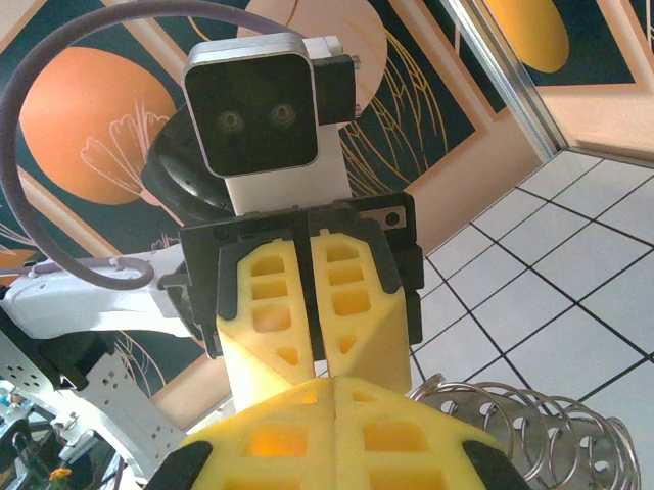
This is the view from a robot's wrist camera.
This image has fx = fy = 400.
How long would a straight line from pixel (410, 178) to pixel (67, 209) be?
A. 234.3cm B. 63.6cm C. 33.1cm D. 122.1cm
B
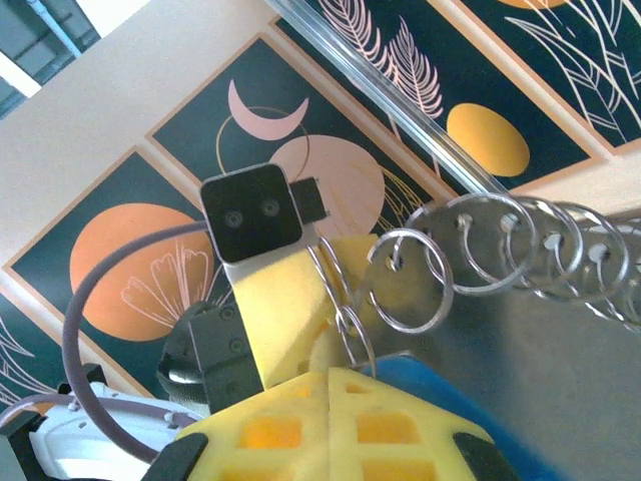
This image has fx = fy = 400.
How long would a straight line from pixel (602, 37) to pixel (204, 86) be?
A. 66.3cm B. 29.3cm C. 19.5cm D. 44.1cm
A
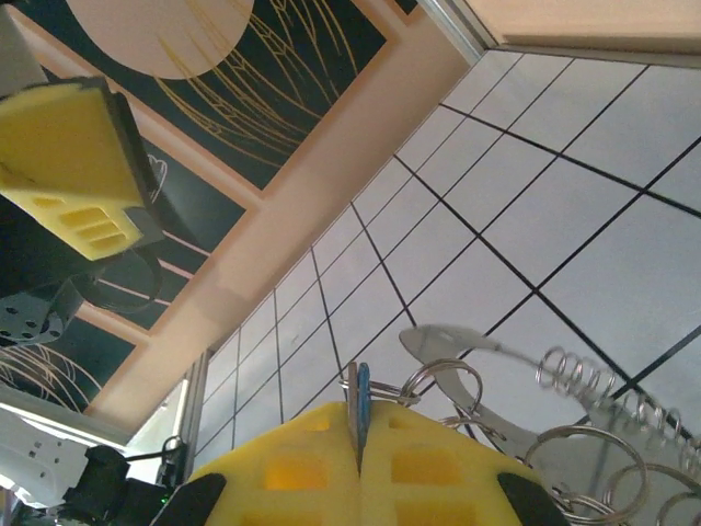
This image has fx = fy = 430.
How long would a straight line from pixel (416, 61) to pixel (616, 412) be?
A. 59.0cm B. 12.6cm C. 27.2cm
A
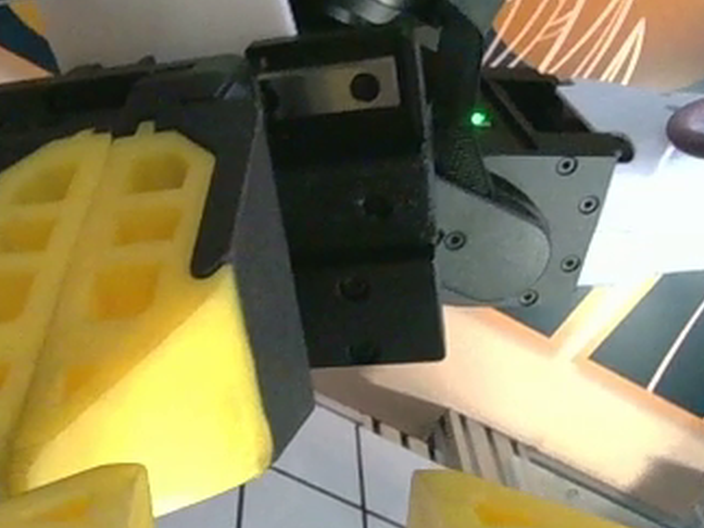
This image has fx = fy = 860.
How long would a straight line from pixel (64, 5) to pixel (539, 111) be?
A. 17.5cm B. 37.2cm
A
